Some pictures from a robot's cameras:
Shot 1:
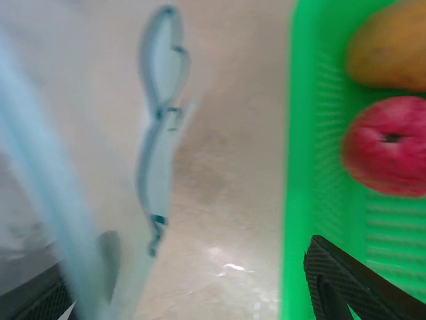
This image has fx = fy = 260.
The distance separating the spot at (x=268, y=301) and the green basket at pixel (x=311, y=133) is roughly 17.7 cm.
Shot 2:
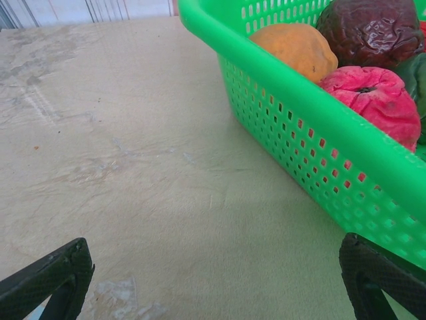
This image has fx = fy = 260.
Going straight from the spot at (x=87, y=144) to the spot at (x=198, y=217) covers 11.8 cm.
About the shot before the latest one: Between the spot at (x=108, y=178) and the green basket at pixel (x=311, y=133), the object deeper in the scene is the spot at (x=108, y=178).
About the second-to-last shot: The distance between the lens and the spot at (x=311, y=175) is 16.2 cm.
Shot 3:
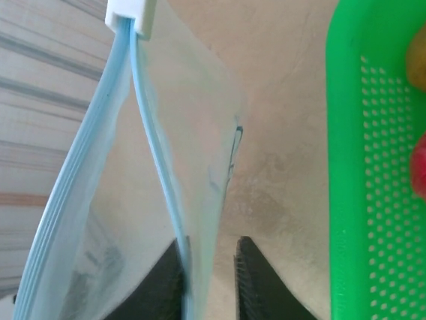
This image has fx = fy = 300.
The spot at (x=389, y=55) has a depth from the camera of 19.8 cm.
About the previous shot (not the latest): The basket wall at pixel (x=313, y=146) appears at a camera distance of 13.6 cm.
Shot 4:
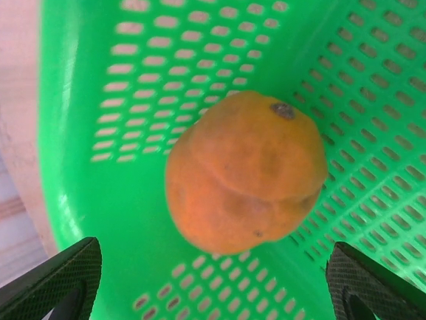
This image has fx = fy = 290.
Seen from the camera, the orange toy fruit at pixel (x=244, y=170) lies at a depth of 10.2 cm.
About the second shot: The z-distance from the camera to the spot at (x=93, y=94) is 25.9 cm.
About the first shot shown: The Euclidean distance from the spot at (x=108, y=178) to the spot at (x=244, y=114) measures 22.2 cm.
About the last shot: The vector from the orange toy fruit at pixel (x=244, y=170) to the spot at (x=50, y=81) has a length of 7.1 cm.
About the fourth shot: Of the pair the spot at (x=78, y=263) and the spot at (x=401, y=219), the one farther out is the spot at (x=401, y=219).
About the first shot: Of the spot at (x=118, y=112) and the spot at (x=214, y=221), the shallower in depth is the spot at (x=214, y=221).
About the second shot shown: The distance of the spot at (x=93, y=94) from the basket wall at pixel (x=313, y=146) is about 21.8 cm.
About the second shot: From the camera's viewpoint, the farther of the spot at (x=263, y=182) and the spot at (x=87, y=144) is the spot at (x=87, y=144).
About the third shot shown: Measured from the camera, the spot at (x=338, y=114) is 17.6 cm away.
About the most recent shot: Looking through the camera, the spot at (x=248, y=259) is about 17.1 cm away.
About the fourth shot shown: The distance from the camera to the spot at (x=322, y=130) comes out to 13.6 cm.
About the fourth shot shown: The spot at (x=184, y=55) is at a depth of 10.8 cm.
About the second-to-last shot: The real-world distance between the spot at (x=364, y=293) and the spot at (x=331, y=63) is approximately 13.4 cm.
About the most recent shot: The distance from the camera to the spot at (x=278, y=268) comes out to 17.0 cm.
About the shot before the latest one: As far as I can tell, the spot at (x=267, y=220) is 31.3 cm from the camera.
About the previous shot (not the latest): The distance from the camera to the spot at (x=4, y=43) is 49.5 cm.
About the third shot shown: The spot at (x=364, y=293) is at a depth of 16.0 cm.
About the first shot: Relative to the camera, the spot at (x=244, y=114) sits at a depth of 29.1 cm.
